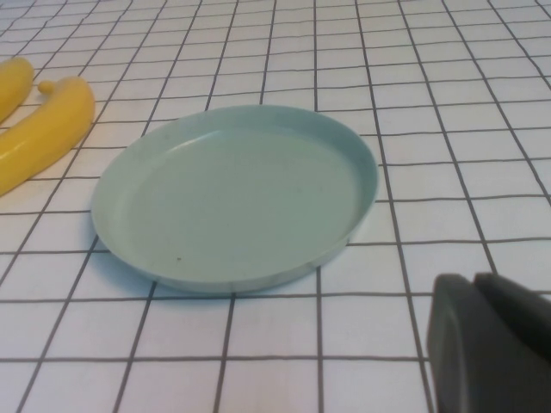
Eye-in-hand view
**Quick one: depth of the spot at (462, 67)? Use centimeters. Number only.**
48.2

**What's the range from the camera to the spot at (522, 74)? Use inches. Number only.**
18.3

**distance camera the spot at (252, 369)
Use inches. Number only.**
10.5

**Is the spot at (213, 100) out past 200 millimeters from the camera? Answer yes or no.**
Yes.

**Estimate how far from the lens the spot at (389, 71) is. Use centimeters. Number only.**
48.8

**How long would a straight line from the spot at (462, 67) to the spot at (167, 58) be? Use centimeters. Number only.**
29.3

